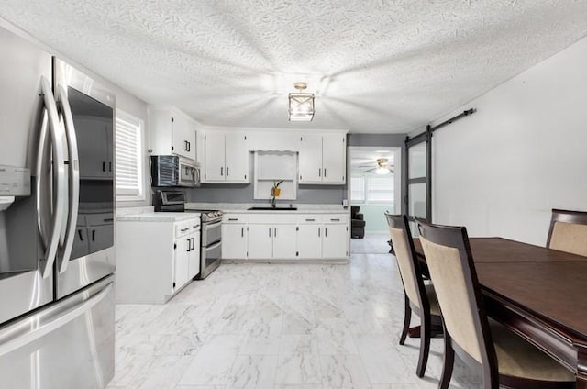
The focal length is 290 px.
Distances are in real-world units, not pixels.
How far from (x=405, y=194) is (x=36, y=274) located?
5.29 m

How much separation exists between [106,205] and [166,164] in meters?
2.50

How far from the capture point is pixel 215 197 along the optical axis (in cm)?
519

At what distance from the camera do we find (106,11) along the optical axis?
183 cm

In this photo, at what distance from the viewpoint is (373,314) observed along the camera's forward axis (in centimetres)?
273

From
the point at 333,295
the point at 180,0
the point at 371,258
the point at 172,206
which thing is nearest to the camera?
the point at 180,0

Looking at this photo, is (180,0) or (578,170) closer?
(180,0)

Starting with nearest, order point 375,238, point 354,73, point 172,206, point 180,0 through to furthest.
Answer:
point 180,0, point 354,73, point 172,206, point 375,238

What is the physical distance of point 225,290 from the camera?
3.39 metres

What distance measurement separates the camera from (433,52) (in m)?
2.32

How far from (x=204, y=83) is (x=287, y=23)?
1.41 meters

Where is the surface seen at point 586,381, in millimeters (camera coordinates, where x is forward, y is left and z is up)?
(783, -799, -509)

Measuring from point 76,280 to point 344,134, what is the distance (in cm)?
440

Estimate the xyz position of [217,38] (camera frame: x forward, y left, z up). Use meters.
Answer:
(2.13, 0.56, 1.16)

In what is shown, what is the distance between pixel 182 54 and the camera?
2.40 metres

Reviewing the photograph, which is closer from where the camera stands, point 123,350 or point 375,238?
point 123,350

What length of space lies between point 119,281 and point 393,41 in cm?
341

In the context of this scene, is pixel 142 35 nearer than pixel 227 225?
Yes

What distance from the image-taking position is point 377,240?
7.37 meters

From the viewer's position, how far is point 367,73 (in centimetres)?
272

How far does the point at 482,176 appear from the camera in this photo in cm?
327

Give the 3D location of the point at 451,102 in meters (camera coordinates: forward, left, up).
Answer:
(3.57, -1.97, 1.15)

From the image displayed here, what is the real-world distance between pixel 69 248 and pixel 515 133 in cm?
357
